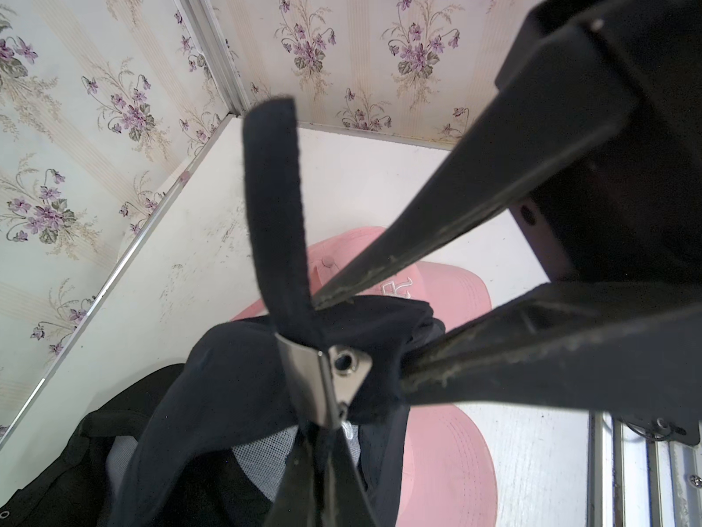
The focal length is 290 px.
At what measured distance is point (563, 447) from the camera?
35.1cm

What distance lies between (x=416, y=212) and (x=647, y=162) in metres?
0.042

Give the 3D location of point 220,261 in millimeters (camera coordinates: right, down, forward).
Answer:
(-228, -4, 491)

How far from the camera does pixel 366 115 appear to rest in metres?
0.643

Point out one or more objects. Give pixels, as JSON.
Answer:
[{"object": "buckle", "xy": [311, 383]}, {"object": "strap", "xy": [274, 205]}]

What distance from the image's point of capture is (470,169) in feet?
0.215

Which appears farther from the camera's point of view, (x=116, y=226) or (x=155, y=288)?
(x=116, y=226)

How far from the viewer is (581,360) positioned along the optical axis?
0.208ft

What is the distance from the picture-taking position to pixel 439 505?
31.0 centimetres

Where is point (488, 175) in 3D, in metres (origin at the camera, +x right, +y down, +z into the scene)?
(0.028, -0.017, 0.064)

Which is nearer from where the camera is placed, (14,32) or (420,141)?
(14,32)

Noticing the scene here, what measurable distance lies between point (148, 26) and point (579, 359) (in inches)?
27.92

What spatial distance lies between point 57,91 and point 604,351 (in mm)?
631

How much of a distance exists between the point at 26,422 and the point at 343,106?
29.78 inches

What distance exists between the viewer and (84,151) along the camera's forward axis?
439 mm

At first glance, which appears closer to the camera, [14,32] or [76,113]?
[14,32]

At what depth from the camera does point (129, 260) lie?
52.0cm

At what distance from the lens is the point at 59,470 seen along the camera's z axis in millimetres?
332
